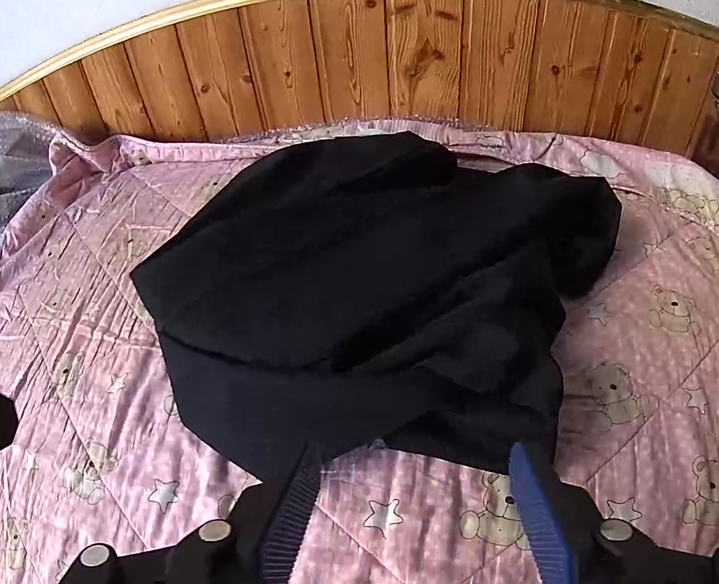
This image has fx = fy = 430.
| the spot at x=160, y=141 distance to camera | 24.8 in |
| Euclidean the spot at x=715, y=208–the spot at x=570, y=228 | 9.7 in |
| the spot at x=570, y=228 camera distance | 13.6 in |
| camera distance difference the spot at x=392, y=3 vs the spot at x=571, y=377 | 5.8 in |
